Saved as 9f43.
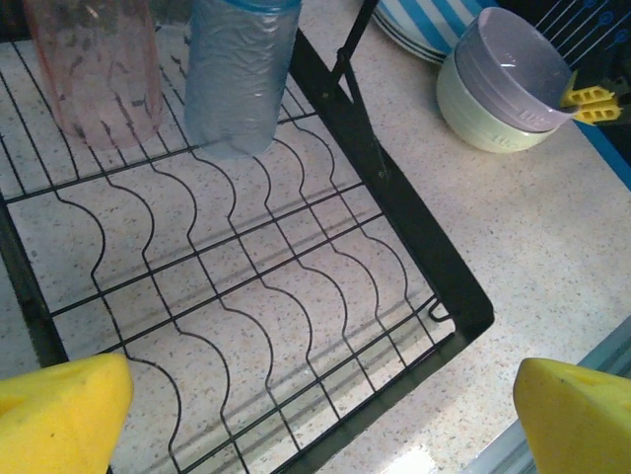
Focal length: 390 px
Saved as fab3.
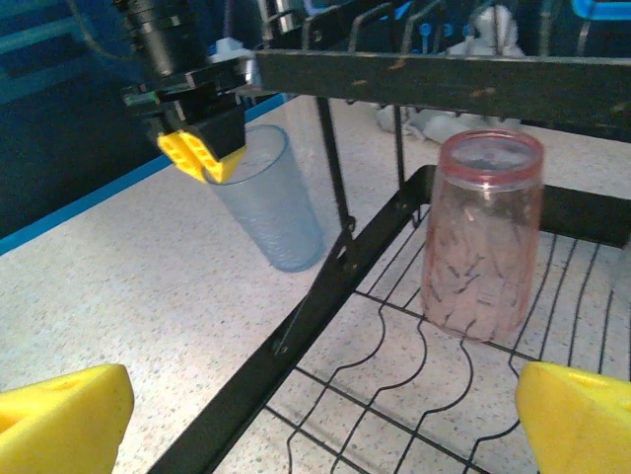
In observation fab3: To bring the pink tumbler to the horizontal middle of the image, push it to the left.
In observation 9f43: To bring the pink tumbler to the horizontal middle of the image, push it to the right.
